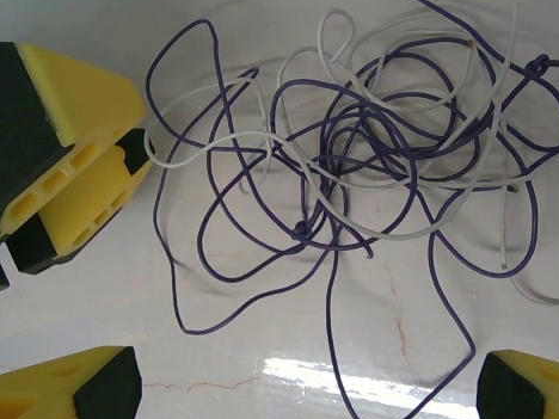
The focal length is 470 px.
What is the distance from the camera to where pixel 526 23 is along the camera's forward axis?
0.167 m

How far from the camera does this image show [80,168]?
159 millimetres

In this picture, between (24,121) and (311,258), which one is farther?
(311,258)

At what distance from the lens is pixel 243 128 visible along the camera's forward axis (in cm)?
23.0

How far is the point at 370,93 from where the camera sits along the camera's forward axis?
194 mm

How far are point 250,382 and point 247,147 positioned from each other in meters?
0.115

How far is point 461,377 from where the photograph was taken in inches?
7.16

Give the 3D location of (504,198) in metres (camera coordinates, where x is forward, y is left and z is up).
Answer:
(0.172, -0.085, 0.004)

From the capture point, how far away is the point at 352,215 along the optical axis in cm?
20.3

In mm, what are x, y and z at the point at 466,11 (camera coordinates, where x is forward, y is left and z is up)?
(177, -73, 77)

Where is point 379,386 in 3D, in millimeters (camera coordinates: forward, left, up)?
(199, -43, -76)

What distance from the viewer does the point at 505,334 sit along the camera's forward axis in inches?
6.82

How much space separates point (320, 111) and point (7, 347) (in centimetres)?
27.9

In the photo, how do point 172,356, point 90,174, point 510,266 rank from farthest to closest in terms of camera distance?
point 172,356 > point 90,174 > point 510,266

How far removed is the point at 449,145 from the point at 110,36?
208 millimetres

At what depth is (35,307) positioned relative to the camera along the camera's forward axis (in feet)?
1.041

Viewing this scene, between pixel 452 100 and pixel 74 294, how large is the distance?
0.807 ft

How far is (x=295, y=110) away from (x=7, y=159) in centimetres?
12.1

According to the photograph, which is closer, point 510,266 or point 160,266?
point 510,266

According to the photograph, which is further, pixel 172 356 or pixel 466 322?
pixel 172 356

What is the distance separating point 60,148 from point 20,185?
15 millimetres

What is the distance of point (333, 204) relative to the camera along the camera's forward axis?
0.207 metres

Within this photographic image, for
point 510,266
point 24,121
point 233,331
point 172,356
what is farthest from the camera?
point 172,356
